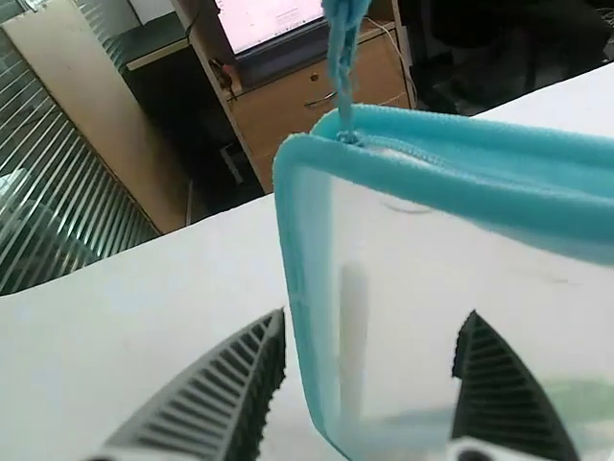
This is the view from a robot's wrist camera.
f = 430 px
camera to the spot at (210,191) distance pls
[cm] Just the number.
173.2
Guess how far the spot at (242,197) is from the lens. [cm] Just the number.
182.4
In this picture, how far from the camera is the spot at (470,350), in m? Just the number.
0.106
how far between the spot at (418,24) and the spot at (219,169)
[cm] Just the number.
108.4
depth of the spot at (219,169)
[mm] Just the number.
1888
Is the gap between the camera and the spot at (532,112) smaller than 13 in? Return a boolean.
false
